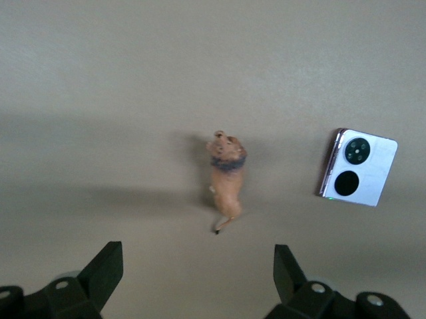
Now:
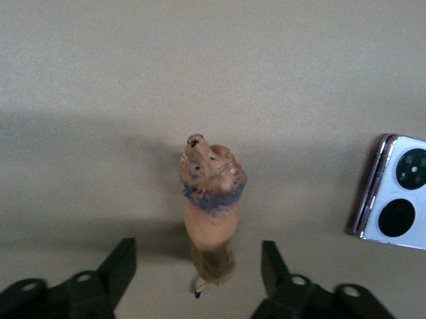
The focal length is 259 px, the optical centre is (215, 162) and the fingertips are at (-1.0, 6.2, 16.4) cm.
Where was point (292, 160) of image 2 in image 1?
[278, 146]
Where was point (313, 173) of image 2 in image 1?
[292, 154]
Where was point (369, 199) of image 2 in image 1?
[329, 171]
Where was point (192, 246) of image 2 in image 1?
[216, 196]
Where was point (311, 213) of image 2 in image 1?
[291, 180]
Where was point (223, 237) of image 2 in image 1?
[234, 188]
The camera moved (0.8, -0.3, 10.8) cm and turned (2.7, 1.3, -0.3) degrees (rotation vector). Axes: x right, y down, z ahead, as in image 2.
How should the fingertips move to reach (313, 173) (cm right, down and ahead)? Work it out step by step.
Same point in image 1: (292, 154)
Lens distortion: small
Without the rotation = (292, 154) rotated by (-2.7, -1.3, 0.3) degrees = (286, 167)
Shift in x = 286 - 313 = -27 px
Pixels from centre = 286 - 215 = 71 px
Depth = (focal length * move right - pixels from centre * move ahead) / shift = (259 * 0.8 - 71 * 10.8) / (-27) = (207.2 - 766.8) / (-27) = -559.6 / (-27) = 20.7 cm
Right of the camera = (x - centre x) * depth / focal length = (313 - 215) * 20.7 / 259 = 7.8 cm
Down from the camera = (y - centre y) * depth / focal length = (173 - 162) * 20.7 / 259 = 0.9 cm
From the fingertips = (right, down, depth) - fingertips = (7.8, 0.9, 20.7) - (-1.0, 6.2, 16.4) = (8.8, -5.3, 4.3) cm
Would closing now pinch that exact spot? no
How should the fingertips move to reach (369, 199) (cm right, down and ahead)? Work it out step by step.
Same point in image 1: (329, 171)
Lens distortion: small
Without the rotation = (329, 171) rotated by (-2.7, -1.3, 0.3) degrees = (322, 184)
Shift in x = 322 - 369 = -47 px
Pixels from centre = 322 - 215 = 107 px
Depth = (focal length * move right - pixels from centre * move ahead) / shift = (259 * 0.8 - 107 * 10.8) / (-47) = (207.2 - 1155.6) / (-47) = -948.4 / (-47) = 20.2 cm
Right of the camera ~ 12.2 cm
Down from the camera ~ 2.9 cm
From the fingertips = (right, down, depth) - fingertips = (12.2, 2.9, 20.2) - (-1.0, 6.2, 16.4) = (13.2, -3.3, 3.8) cm
Would closing now pinch that exact spot? no
